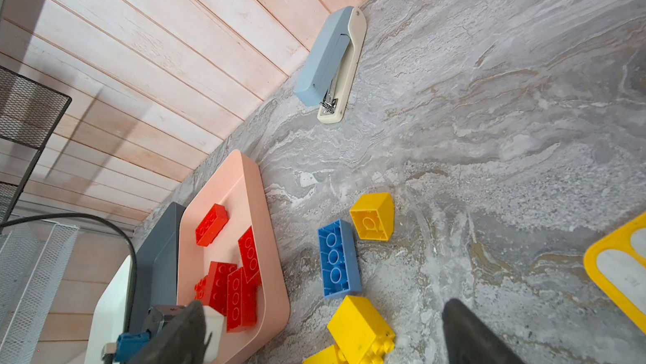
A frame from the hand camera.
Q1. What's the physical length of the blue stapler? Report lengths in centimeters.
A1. Best guess, 14.0 centimetres.

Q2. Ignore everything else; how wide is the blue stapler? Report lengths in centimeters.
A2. It measures about 6.7 centimetres.

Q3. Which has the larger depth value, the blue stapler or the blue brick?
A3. The blue stapler is the farther one.

